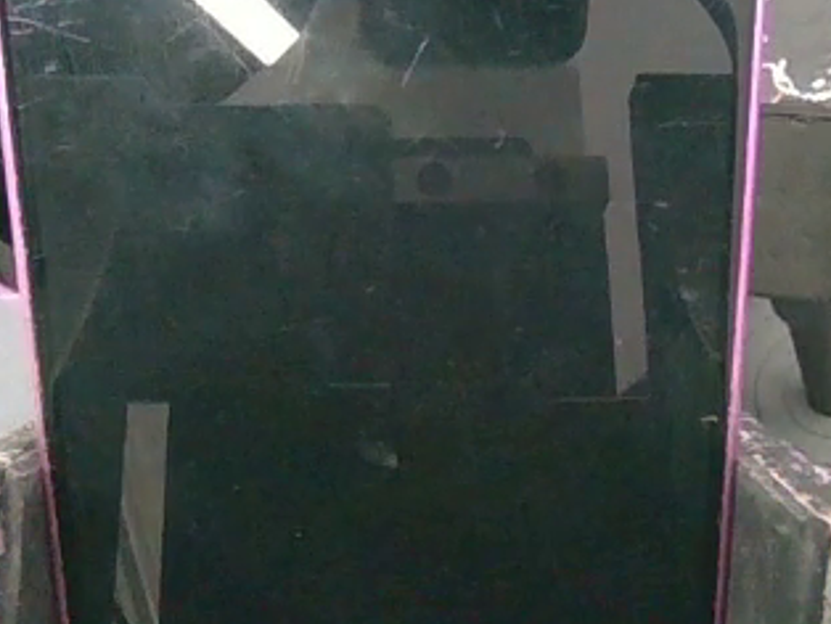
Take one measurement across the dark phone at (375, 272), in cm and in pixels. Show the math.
Real size ≈ 6.8 cm
Opposite edges: (27, 272), (734, 272)
Size in the image = 734 − 27 = 707 px
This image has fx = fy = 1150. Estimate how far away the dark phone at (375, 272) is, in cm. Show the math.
Depth = focal length × real size / size in the image = 1150 × 6.8 / 707 = 11.1 cm
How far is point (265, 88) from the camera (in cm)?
10.6
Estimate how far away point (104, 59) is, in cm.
10.5
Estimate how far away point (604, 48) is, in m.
0.107
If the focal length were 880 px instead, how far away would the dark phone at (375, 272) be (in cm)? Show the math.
Depth = focal length × real size / size in the image = 880 × 6.8 / 707 = 8.5 cm
